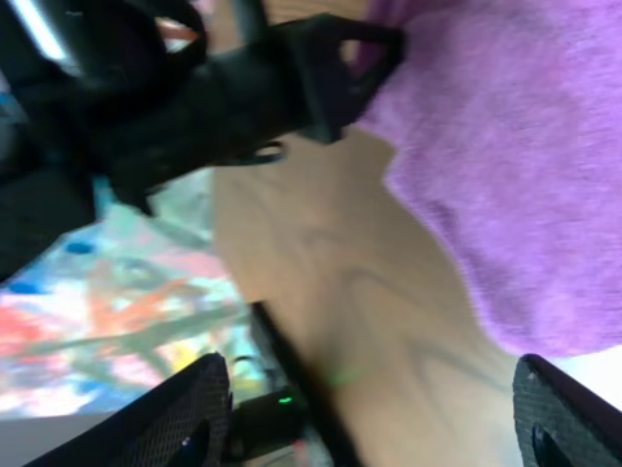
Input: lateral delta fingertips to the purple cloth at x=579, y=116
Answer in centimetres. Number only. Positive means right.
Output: 10.0
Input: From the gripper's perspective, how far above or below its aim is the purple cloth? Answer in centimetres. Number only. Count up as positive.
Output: 3.9
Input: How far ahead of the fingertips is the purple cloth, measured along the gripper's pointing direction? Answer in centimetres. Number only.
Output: 13.1
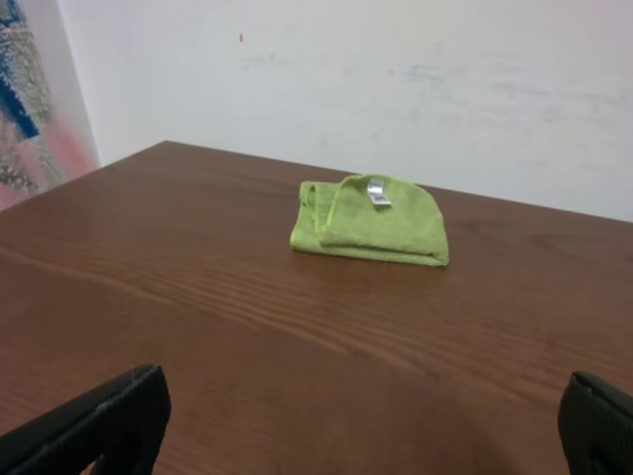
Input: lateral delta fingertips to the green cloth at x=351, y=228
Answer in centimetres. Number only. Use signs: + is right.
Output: -1.2
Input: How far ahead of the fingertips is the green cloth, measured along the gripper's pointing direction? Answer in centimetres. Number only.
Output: 34.3
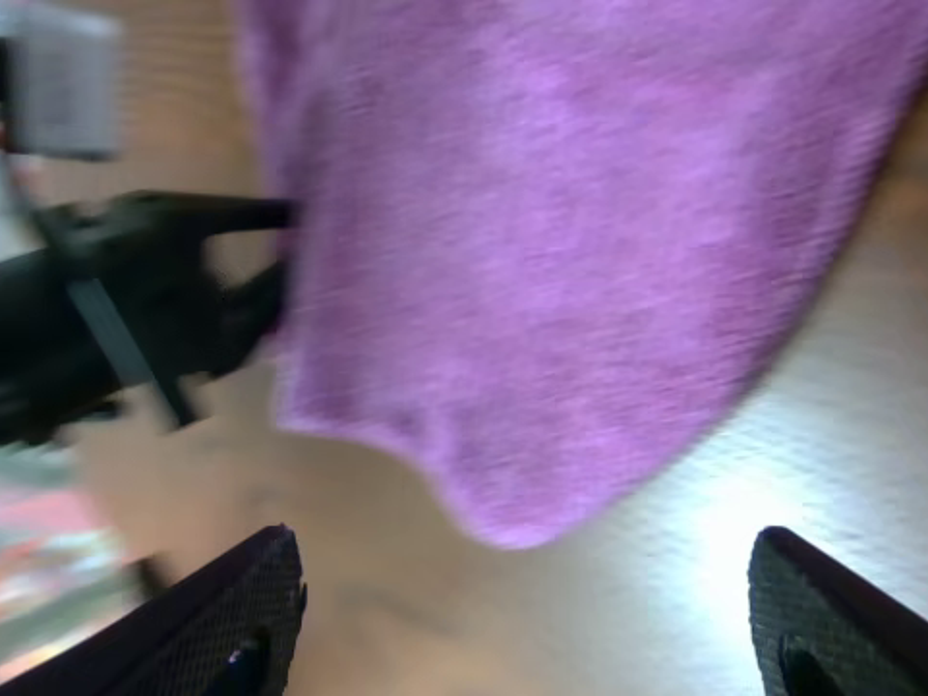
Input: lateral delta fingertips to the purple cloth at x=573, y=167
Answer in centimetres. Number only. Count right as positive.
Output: 1.5
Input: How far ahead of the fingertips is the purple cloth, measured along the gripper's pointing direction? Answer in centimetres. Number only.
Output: 11.3
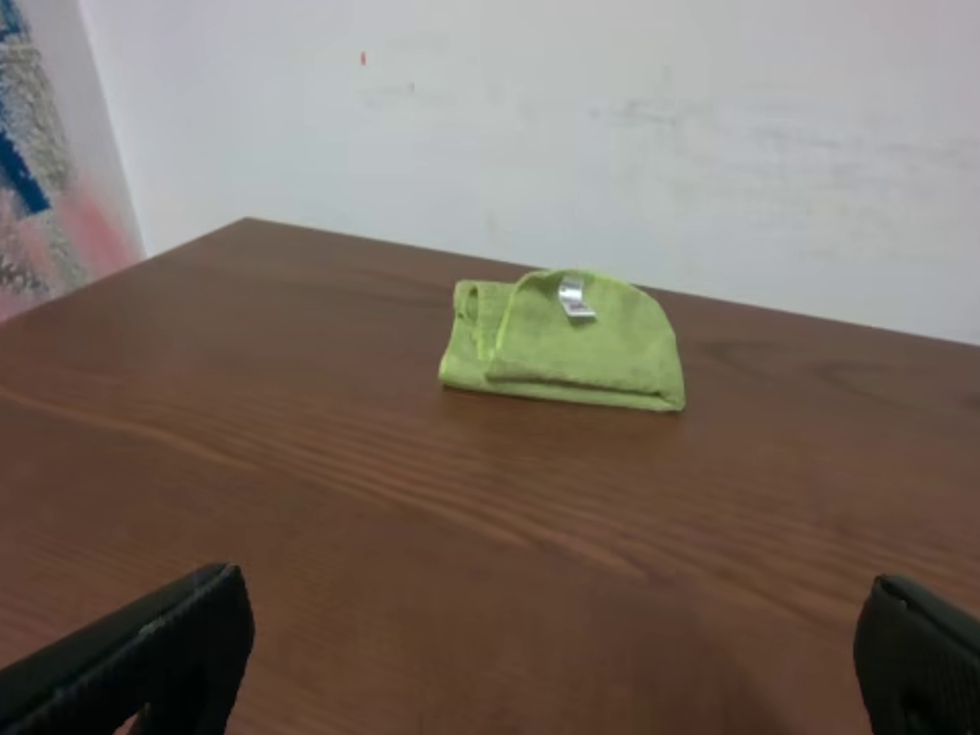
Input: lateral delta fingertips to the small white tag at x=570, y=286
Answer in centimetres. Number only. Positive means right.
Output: 1.4
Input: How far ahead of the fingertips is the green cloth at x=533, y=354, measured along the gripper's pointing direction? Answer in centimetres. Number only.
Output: 34.2
